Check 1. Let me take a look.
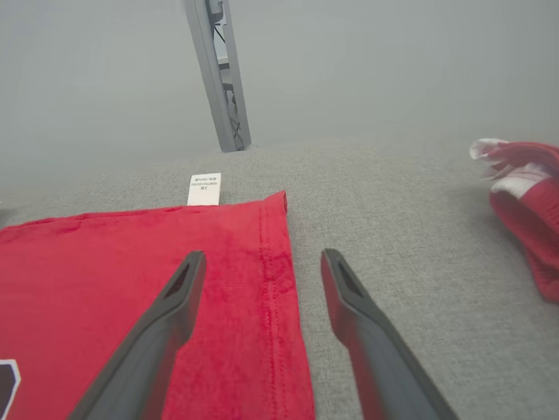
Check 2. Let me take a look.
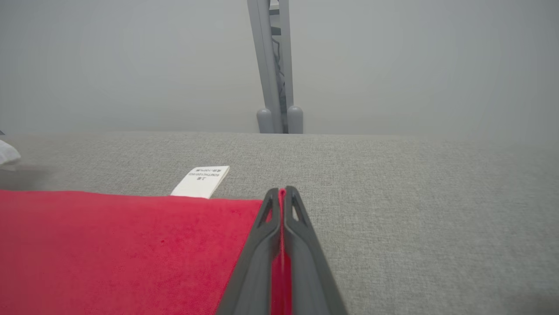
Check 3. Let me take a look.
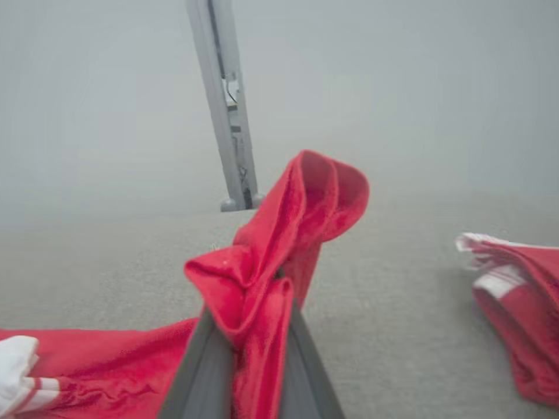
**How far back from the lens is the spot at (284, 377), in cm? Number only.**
5.7

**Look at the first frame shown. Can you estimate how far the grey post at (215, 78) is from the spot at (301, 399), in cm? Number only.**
59.6

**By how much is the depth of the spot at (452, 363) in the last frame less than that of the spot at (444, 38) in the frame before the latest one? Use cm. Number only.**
19.2

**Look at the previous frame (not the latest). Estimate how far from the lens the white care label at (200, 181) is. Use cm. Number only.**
22.3

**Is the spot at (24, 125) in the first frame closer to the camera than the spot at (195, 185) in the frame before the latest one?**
no

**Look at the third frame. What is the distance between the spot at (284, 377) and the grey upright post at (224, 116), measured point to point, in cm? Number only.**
61.1

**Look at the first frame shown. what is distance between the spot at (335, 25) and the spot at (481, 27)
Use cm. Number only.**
27.6

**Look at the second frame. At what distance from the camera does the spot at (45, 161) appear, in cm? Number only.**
30.2

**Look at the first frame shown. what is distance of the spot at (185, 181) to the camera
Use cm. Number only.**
28.9

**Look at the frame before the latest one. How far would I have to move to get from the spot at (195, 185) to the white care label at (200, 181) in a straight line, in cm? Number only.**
0.7

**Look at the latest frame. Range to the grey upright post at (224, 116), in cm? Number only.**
61.1

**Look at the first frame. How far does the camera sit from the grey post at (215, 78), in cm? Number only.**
58.5

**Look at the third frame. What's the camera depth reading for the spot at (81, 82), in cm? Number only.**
55.2

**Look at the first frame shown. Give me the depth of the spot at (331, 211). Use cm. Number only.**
22.4

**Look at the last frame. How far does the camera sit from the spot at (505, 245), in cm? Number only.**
20.0

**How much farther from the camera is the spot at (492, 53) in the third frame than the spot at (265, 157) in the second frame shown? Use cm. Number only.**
33.3

